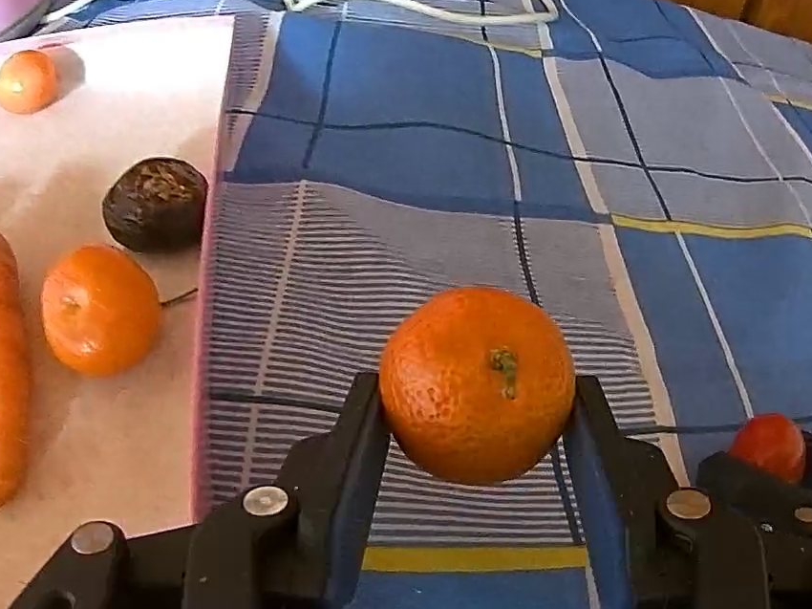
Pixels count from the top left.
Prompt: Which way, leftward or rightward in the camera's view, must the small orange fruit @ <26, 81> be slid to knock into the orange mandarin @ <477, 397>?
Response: rightward

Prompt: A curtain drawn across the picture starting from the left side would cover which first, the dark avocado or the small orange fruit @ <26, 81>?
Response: the small orange fruit

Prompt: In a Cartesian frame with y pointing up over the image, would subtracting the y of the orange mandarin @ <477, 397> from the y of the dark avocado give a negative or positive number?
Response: positive

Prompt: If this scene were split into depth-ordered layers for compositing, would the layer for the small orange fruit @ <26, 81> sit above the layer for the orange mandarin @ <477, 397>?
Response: no

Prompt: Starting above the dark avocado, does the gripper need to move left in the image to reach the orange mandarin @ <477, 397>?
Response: no

